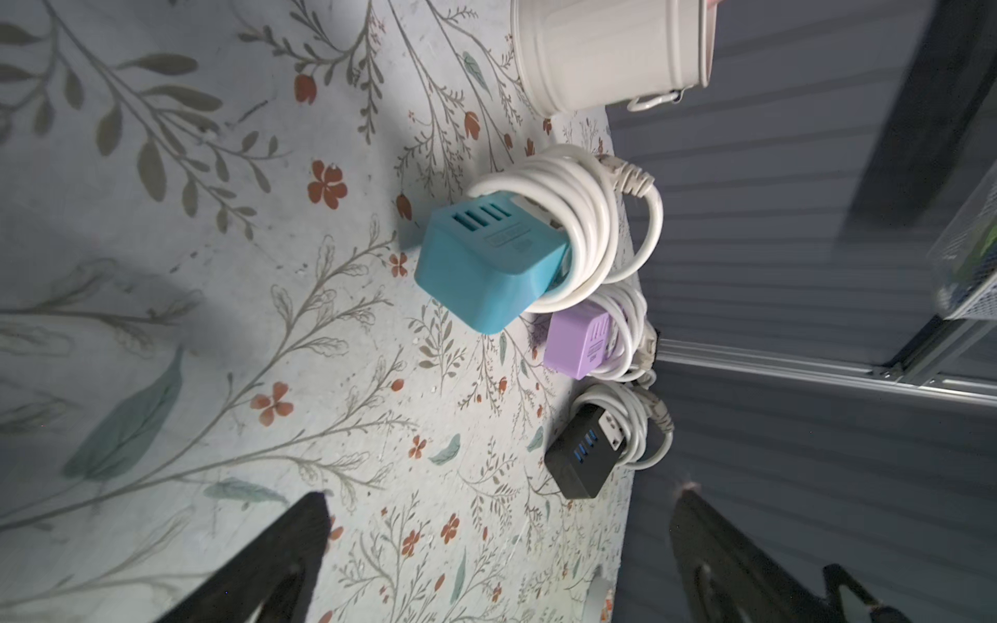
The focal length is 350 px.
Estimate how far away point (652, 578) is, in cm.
68.6
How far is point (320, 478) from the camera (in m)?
0.140
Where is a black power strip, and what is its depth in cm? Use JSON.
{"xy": [587, 448], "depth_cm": 32.6}
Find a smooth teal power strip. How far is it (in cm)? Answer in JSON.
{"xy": [493, 252], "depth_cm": 14.4}
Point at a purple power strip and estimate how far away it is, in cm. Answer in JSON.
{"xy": [583, 323], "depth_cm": 25.5}
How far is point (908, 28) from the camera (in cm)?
30.9
